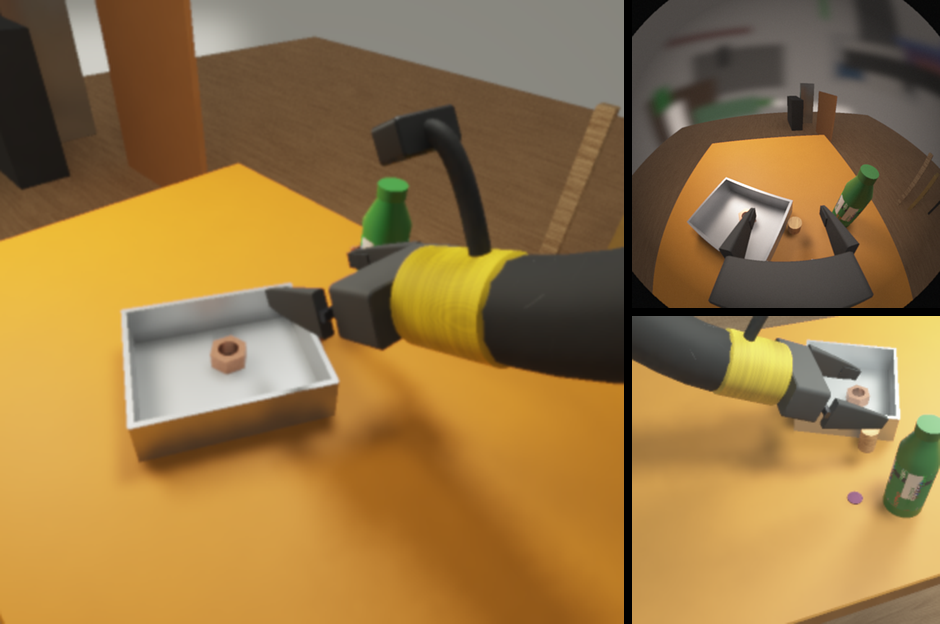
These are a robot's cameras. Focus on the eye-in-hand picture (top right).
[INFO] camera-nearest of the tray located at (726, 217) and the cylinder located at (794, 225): the cylinder
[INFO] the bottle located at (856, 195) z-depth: 143 millimetres
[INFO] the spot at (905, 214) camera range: 864 millimetres
